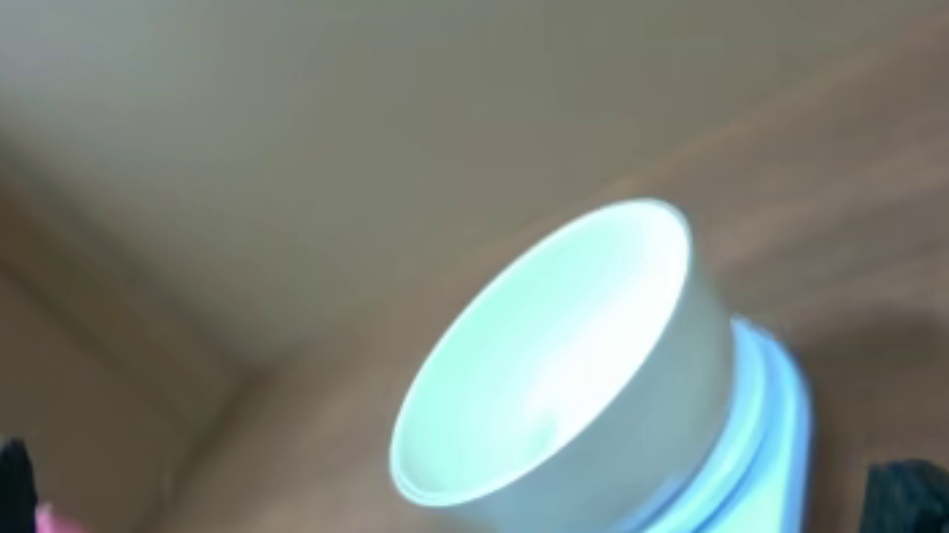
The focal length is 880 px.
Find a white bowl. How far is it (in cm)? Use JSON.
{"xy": [574, 431], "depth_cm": 30.6}
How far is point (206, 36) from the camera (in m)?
0.817
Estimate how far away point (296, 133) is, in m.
0.852
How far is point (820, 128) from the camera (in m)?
0.557
